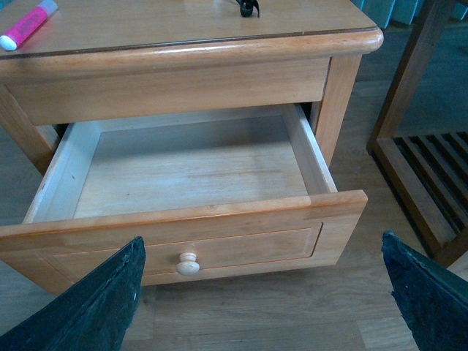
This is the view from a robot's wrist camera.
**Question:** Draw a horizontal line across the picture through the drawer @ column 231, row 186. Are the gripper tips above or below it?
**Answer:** Below

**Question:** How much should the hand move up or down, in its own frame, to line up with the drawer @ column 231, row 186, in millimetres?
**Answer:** Down by 163 mm

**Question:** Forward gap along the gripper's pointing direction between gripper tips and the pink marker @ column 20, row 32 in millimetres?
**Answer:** 279 mm

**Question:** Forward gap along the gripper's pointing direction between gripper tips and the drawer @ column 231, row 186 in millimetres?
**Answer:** 303 mm

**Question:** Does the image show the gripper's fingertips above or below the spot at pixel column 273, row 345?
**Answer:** Above

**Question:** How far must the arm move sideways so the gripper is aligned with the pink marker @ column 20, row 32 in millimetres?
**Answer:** Left by 245 mm

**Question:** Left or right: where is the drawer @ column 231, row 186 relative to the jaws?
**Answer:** Left

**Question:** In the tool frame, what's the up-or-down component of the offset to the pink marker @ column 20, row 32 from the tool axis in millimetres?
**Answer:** Up by 51 mm

